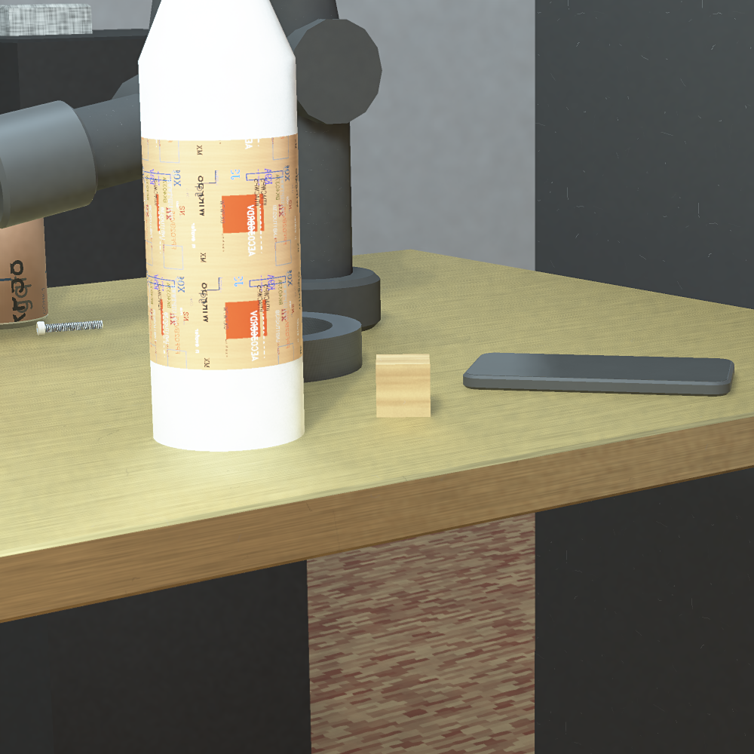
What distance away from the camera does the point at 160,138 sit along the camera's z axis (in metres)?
0.91

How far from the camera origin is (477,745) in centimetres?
295.5

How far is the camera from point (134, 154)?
116.9 cm

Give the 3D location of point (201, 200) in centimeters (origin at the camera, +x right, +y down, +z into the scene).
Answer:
(-8.3, -8.3, 91.0)

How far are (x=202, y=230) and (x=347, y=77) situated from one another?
0.34 meters

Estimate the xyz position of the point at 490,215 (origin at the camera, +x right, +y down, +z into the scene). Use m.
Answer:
(0.272, -0.388, 4.621)

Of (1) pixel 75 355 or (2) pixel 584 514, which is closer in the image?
(1) pixel 75 355

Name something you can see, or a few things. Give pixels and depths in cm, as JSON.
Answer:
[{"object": "bolt", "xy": [67, 326], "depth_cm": 125.9}, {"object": "phone", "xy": [601, 374], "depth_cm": 106.2}]

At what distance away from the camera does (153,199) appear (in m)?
0.93

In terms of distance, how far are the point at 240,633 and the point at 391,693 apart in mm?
641

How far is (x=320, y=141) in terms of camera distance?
48.39 inches

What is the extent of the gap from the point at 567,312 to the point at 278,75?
449 mm

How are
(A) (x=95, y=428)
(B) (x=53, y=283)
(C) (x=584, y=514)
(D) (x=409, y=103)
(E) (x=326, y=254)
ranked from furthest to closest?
1. (D) (x=409, y=103)
2. (B) (x=53, y=283)
3. (C) (x=584, y=514)
4. (E) (x=326, y=254)
5. (A) (x=95, y=428)

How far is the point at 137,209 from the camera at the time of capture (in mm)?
2415

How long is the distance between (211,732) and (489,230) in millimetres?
2247

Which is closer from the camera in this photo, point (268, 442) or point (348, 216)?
point (268, 442)

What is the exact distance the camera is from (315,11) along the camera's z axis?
1211mm

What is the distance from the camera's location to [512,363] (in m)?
1.09
